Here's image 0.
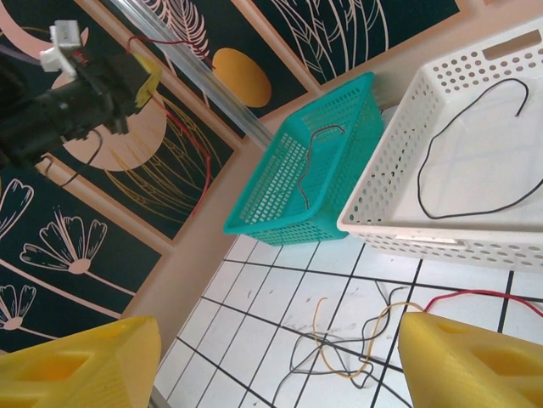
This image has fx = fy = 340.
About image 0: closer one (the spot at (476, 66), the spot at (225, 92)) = spot at (476, 66)
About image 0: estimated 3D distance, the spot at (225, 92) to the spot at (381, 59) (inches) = 17.3
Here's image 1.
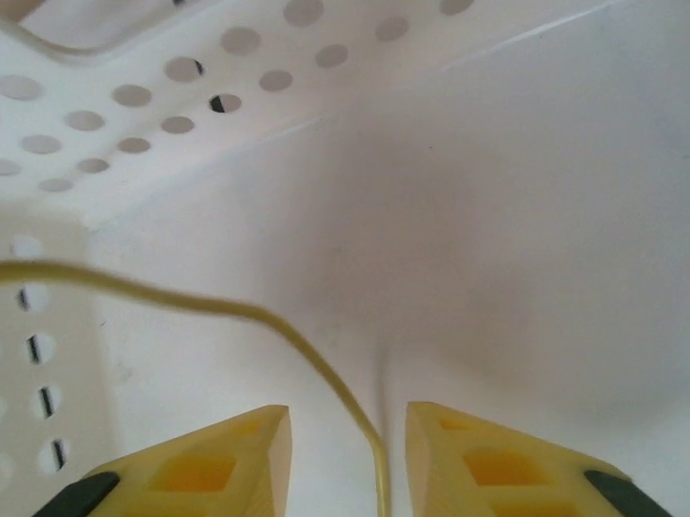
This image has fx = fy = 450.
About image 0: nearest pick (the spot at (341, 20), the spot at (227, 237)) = spot at (341, 20)
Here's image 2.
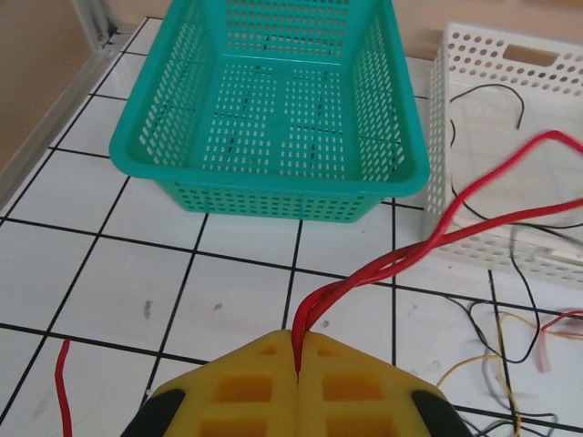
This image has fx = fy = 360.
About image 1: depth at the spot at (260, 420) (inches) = 3.2
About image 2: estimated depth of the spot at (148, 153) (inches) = 12.8
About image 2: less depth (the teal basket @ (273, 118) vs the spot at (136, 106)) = spot at (136, 106)
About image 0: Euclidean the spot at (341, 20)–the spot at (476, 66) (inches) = 9.8
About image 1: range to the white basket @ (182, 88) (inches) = 4.0
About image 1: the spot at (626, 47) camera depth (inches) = 4.0
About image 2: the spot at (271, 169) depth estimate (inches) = 16.4
